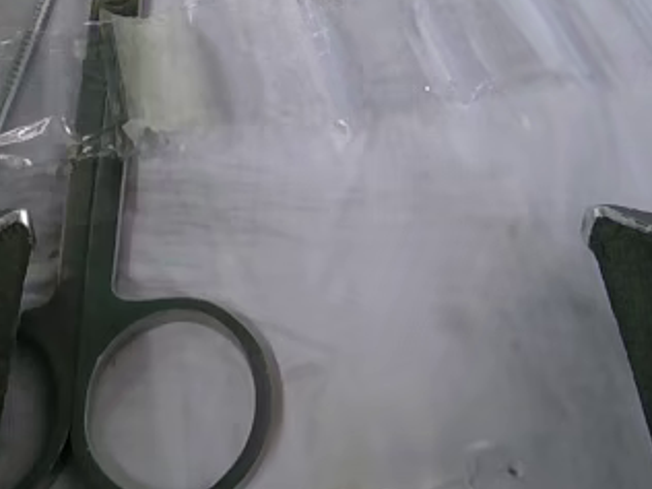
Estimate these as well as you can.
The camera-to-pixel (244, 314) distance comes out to 4.1 in.
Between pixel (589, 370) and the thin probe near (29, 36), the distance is 3.9 in.
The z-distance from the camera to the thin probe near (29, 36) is 5.1 in.
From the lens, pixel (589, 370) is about 4.0 in away.
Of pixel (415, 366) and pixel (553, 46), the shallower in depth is pixel (415, 366).
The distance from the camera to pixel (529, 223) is 4.4 in.
